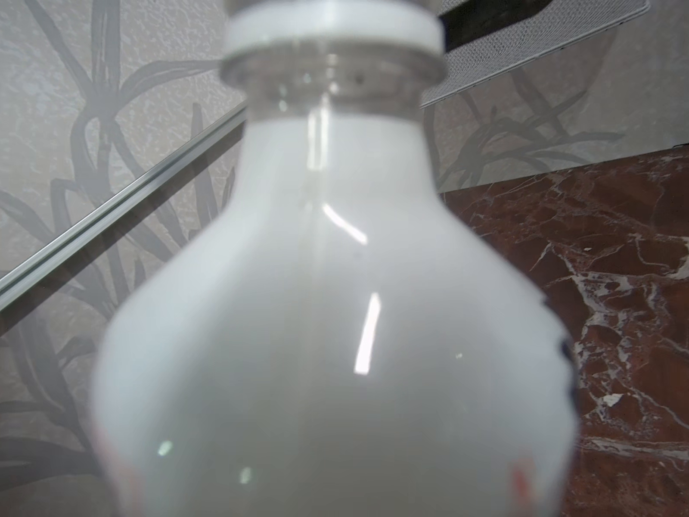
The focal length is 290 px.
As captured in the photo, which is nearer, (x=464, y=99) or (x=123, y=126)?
(x=123, y=126)

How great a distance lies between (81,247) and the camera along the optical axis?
431 millimetres

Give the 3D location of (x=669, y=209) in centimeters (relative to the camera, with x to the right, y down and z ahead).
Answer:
(42.4, -6.1, 38.7)

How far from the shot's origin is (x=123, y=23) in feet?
1.655

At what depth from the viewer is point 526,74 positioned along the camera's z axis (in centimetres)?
54.3

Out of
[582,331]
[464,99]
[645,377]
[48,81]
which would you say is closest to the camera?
[645,377]

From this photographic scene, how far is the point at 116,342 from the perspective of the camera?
0.222ft

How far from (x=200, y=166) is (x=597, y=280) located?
68.4 cm

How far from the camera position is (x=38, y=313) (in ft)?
1.386

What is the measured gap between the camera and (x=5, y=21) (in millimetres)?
407

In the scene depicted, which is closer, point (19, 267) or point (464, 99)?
point (19, 267)

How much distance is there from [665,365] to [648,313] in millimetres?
57

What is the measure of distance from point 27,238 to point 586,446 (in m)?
0.732

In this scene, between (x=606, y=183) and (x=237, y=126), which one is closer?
(x=606, y=183)

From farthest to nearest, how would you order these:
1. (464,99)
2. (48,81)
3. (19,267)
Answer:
(464,99), (48,81), (19,267)

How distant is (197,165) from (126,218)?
16.4cm

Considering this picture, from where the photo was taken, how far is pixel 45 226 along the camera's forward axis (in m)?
0.431

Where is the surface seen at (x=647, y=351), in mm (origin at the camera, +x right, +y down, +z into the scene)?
(303, 87, 298)

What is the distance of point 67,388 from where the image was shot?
44.4 centimetres

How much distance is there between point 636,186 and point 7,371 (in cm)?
94.2

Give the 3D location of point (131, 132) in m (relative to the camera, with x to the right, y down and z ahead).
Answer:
(-0.381, -0.212, 0.510)

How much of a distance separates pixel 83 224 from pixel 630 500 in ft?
2.285

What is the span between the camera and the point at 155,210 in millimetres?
534
